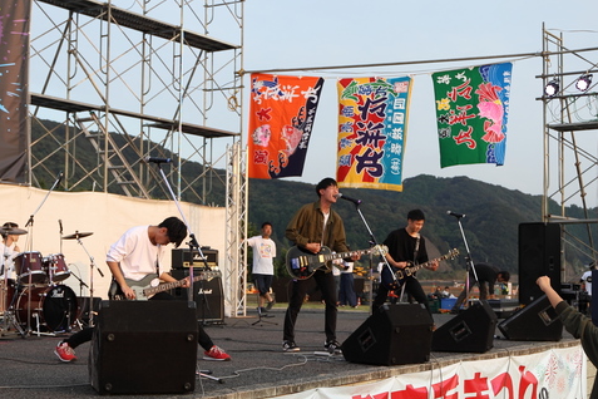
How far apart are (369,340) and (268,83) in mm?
10089

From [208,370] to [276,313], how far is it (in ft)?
38.6

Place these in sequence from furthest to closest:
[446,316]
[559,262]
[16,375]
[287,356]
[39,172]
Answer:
[39,172], [446,316], [559,262], [287,356], [16,375]

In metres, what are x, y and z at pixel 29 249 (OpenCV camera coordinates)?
(-4.20, 0.77, 13.38)

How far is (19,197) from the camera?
13487 millimetres

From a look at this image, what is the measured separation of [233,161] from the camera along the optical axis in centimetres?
1723

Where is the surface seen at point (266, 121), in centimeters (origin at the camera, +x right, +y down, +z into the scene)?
(-62, -150, 1644)

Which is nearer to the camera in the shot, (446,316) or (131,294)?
(131,294)

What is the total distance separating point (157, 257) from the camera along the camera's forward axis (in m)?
7.36

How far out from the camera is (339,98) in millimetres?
16041

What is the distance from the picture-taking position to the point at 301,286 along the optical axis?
28.5ft

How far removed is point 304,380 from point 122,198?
33.5 feet

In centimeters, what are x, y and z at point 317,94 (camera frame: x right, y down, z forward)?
(36, -199, 1629)

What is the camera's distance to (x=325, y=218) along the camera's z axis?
867cm

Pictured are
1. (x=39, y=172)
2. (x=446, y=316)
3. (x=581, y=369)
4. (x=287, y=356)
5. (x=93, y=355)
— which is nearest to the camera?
(x=93, y=355)

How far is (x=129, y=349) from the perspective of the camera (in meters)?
5.15

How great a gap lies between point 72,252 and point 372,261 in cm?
500

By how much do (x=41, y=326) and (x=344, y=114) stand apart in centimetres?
699

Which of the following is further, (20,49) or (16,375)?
(20,49)

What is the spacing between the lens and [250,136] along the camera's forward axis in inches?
652

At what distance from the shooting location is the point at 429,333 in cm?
719

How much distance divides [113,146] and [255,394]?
12.9 metres
